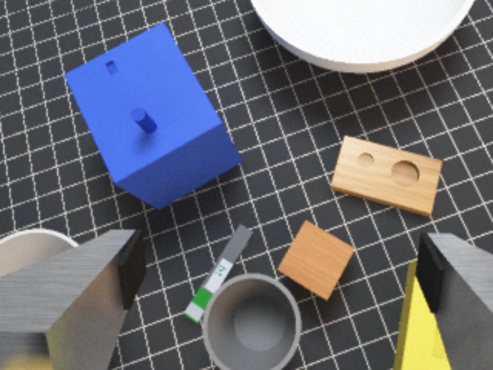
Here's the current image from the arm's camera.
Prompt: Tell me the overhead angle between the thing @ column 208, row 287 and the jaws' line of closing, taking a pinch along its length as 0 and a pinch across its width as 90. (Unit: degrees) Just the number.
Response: 59

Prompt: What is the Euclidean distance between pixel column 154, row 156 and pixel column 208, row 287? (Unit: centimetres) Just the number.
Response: 10

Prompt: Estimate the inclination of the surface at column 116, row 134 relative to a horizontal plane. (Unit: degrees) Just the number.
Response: 0

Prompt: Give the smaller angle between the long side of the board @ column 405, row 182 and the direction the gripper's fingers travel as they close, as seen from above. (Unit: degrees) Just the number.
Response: 16

